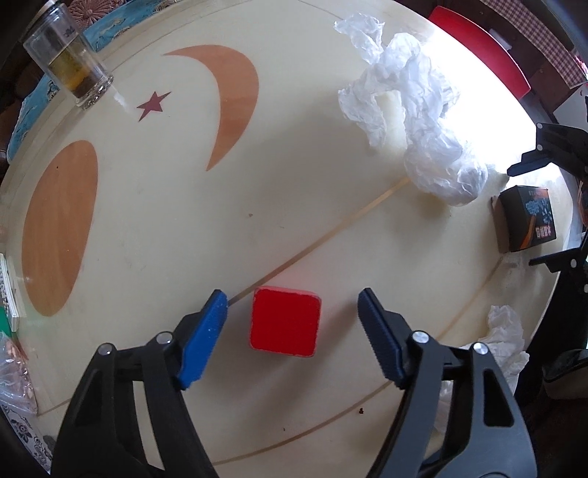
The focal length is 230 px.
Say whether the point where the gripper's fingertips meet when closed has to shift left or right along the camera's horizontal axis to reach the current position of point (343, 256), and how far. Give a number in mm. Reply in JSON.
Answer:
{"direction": "right", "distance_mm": 28}

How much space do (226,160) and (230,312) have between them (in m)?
0.096

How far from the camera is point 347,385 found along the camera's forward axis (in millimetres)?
112

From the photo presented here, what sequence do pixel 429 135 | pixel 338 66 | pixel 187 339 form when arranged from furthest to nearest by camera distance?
1. pixel 338 66
2. pixel 429 135
3. pixel 187 339

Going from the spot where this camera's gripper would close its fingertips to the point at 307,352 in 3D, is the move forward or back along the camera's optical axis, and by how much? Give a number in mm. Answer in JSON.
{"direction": "back", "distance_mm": 42}

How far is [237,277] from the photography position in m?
0.125

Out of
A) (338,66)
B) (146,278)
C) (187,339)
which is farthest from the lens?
(338,66)

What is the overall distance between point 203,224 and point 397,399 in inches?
6.69

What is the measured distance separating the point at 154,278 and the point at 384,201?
0.155 meters

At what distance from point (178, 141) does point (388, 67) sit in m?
0.151

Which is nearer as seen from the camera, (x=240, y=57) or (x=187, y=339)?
(x=187, y=339)

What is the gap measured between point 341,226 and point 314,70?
0.141 meters

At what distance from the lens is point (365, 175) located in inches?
5.37

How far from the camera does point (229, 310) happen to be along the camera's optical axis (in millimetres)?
121

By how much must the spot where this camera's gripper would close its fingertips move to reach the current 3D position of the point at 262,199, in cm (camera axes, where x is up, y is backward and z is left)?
(5.7, -0.3, 1.9)

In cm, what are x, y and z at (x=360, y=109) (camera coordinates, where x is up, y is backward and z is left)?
(7.4, -11.3, -3.9)

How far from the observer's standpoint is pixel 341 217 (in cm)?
13.1

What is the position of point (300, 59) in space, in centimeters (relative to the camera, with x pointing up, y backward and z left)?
(16.1, -16.0, -0.6)

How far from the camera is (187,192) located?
0.441 ft

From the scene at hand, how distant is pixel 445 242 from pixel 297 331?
0.113 m

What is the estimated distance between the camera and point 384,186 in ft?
0.443

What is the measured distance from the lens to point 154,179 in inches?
5.39

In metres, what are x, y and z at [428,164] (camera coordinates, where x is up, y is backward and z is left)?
(0.042, -0.111, -0.079)

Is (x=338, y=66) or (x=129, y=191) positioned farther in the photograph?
(x=338, y=66)

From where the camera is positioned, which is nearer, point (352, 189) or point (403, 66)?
point (403, 66)

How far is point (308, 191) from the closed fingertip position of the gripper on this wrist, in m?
0.063

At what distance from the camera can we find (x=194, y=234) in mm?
129
